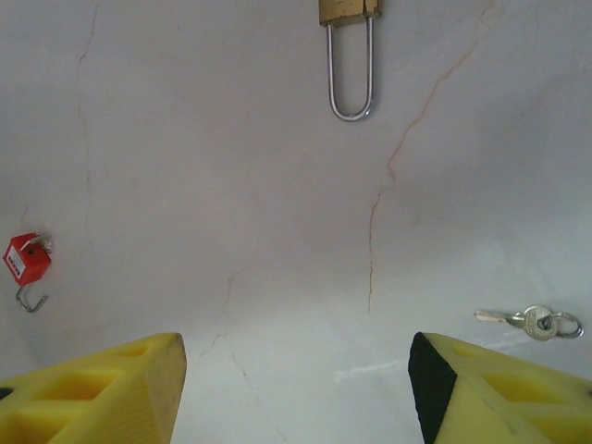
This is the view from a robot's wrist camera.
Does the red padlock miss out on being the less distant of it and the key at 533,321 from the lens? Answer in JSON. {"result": "yes"}
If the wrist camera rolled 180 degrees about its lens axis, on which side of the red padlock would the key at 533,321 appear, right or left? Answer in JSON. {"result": "left"}
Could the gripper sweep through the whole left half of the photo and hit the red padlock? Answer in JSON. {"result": "yes"}
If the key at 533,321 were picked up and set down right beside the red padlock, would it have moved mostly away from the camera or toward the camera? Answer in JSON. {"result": "away from the camera"}
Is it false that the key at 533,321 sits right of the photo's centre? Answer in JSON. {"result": "no"}
